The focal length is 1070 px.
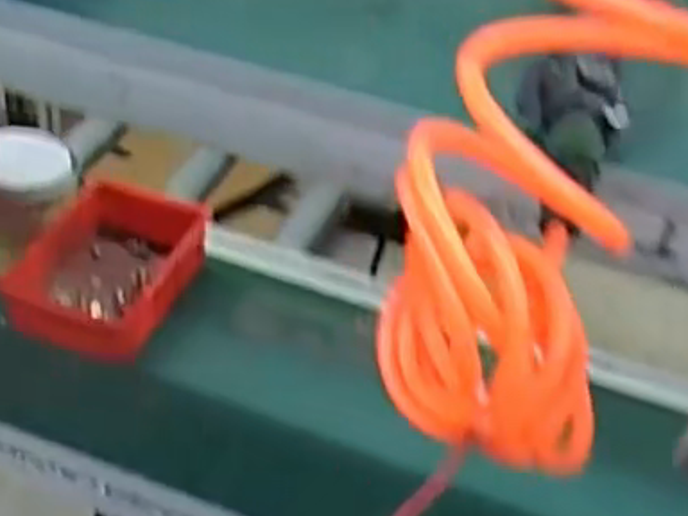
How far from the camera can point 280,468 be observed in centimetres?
85.2

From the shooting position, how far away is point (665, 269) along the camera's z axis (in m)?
0.578

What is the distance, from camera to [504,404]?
43.5cm

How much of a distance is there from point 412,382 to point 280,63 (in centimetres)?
27.1

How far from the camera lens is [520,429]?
0.439 metres

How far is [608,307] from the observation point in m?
1.046

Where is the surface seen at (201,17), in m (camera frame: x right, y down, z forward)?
(-0.089, -0.148, 0.678)

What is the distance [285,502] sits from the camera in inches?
33.22

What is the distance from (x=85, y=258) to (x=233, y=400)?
0.855ft

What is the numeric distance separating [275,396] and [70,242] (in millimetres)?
284

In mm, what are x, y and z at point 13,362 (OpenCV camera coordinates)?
(-296, 93, 940)

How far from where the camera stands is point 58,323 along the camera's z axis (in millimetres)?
941

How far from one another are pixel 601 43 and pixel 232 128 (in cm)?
30.4

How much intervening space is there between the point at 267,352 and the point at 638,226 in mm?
438

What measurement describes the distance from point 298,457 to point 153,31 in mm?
365

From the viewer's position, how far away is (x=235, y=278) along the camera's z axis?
109.6 centimetres

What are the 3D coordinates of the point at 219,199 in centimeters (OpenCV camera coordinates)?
(-13.9, -6.4, 119.9)

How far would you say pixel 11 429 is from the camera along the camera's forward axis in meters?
0.887
